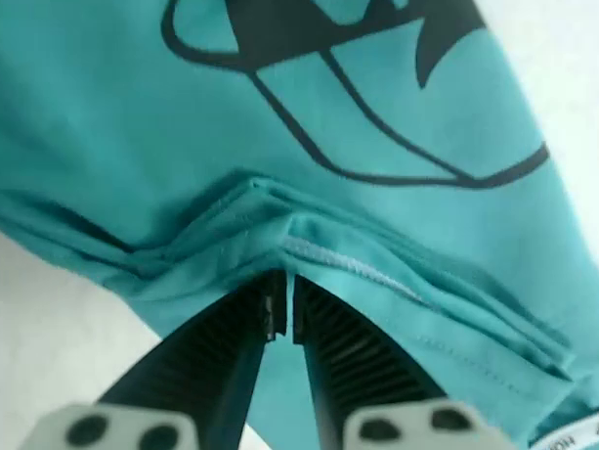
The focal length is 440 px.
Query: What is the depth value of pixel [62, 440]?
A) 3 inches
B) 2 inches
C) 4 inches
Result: A
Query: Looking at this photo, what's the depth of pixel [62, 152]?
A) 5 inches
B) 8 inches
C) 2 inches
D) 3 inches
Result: A
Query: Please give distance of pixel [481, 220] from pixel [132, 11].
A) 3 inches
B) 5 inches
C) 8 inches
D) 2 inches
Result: B
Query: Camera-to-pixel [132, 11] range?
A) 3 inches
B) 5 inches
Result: B
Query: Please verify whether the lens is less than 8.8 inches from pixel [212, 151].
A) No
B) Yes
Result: B
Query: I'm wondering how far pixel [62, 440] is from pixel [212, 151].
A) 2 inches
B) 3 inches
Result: B
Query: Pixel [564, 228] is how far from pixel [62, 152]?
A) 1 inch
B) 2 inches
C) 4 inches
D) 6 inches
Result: D
